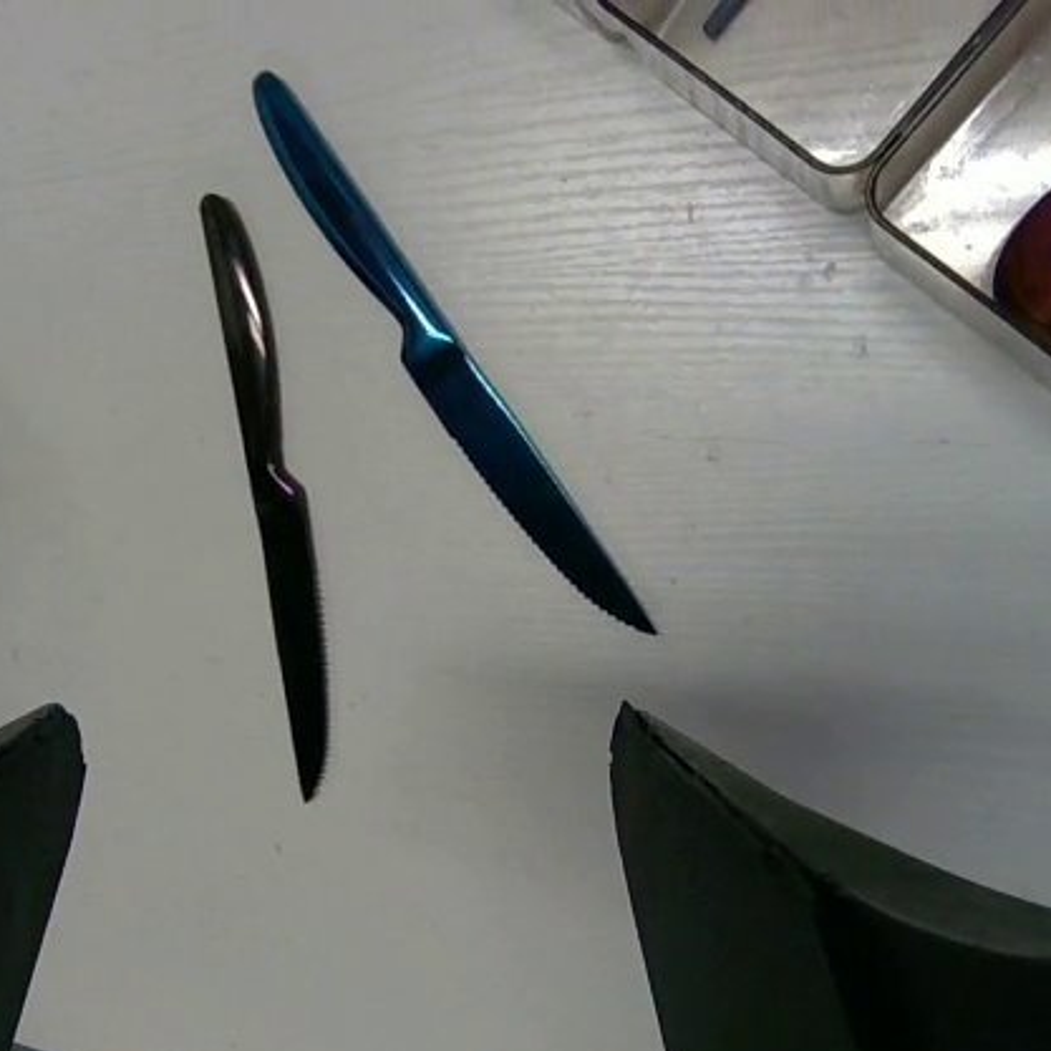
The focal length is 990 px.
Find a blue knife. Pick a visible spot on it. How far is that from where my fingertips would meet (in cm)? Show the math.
Where the fingertips would meet: at (344, 730), depth ≈ 14.9 cm
Blue knife: at (454, 389), depth ≈ 31.3 cm
Ahead = object depth − fingertip depth = 31.3 − 14.9 = 16.4 cm
Right of the fingertips ≈ 2.8 cm
Down from the fingertips ≈ -9.0 cm
Straight-line distance = √(ahead² + right² + down²) = √(16.4² + 2.8² + (-9.0)²) = 18.9 cm
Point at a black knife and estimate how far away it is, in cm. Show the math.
Location: (238, 278)
Opposite edges: (226, 199), (324, 763)
Apparent size = √((324 − 226)² + (763 − 199)²) = 572 px
Actual size ≈ 20.1 cm
Distance = focal length × actual size ÷ apparent size = 990 × 20.1 ÷ 572 = 34.8 cm
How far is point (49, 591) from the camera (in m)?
0.41
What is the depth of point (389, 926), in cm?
37.2
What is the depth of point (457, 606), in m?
0.33
